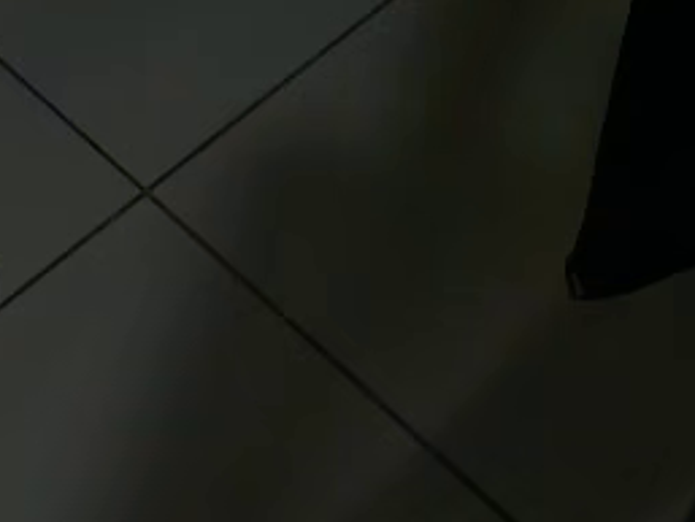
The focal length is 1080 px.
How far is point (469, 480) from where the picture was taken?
0.615 meters

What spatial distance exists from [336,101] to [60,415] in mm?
284

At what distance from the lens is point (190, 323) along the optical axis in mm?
657

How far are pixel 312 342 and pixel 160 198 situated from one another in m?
0.142

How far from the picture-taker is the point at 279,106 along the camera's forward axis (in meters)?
0.744

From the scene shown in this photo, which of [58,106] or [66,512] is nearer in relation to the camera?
[66,512]

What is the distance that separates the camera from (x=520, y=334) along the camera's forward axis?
26.20 inches

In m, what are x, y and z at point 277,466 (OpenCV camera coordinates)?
(-0.040, 0.118, 0.612)

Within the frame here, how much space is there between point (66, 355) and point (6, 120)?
18.6 centimetres

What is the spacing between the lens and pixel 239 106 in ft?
2.434

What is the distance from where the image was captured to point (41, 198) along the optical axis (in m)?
0.697

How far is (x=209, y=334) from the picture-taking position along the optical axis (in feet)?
2.145

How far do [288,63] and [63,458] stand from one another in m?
0.317

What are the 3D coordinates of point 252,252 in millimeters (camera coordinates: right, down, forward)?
(-60, -5, 685)

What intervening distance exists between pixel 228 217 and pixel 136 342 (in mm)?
104

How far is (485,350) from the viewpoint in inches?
25.93

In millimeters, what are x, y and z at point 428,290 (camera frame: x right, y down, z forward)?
(49, 19, 678)

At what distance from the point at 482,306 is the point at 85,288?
0.245m

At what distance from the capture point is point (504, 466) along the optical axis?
0.621 meters
